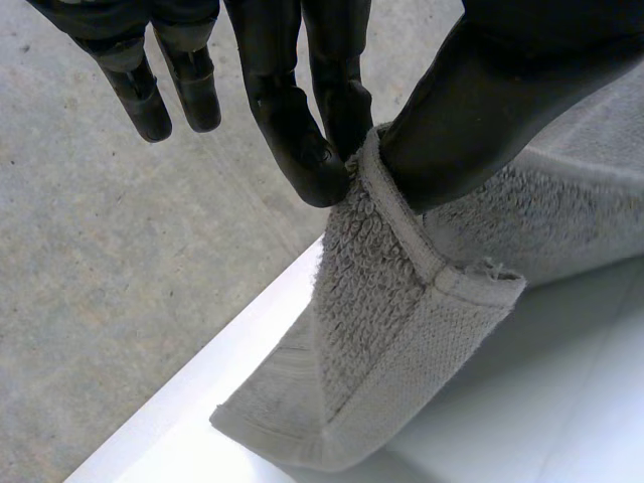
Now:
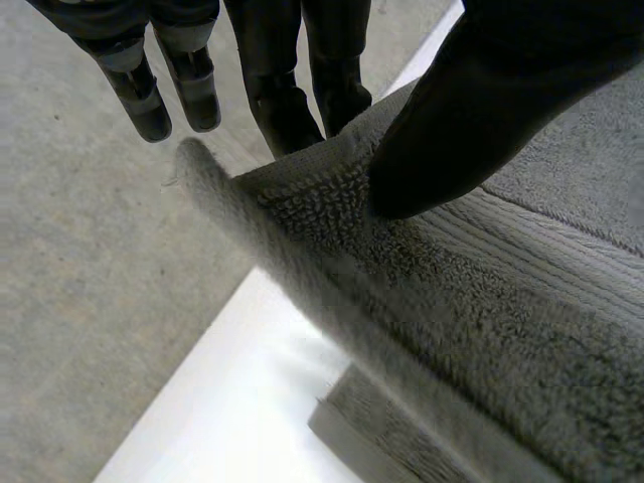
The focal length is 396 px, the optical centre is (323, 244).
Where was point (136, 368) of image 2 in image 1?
[132, 375]
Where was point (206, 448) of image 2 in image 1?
[186, 447]
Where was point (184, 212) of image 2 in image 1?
[200, 246]
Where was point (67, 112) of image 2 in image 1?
[123, 150]
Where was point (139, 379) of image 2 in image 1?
[132, 385]
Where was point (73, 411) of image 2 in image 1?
[71, 403]
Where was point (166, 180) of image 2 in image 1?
[191, 216]
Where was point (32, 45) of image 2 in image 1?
[108, 96]
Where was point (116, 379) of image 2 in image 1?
[113, 382]
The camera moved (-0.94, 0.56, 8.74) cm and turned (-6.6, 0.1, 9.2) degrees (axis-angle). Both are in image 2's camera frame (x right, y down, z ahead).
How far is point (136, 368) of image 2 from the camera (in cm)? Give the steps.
Match in image 1: (132, 375)
Lens distortion: small
Without the rotation = (132, 375) rotated by (6.6, -0.1, -9.2) degrees = (157, 354)
Parallax in x = 157 - 136 = 21 px
Pixels from centre = 157 - 323 = -166 px
Depth = (focal length * move right - pixels from centre * move ahead) / parallax = (396 * (-0.94) - (-166) * 8.74) / 21 = (-372.24 - (-1450.84)) / 21 = 1078.6 / 21 = 51.4 cm
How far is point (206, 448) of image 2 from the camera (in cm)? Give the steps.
Match in image 1: (186, 447)
Lens distortion: small
Without the rotation = (186, 447) rotated by (6.6, -0.1, -9.2) degrees = (221, 411)
Parallax in y = 411 - 448 = -37 px
Pixels from centre = 411 - 244 = 167 px
Depth = (focal length * move down - pixels from centre * move ahead) / parallax = (396 * 0.56 - 167 * 8.74) / (-37) = (221.76 - 1459.58) / (-37) = -1237.82 / (-37) = 33.5 cm
